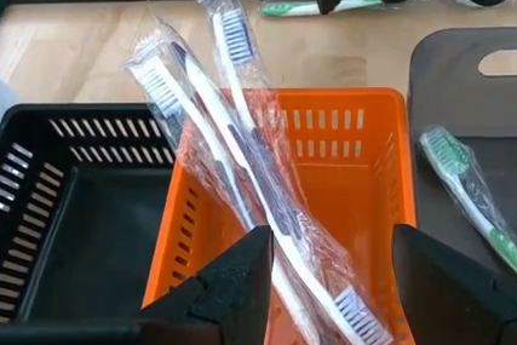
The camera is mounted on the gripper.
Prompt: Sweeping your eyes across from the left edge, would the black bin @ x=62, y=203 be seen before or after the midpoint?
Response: before

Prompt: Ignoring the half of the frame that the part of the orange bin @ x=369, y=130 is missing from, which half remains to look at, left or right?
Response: right

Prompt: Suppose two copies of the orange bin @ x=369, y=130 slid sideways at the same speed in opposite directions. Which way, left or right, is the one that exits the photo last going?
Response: left

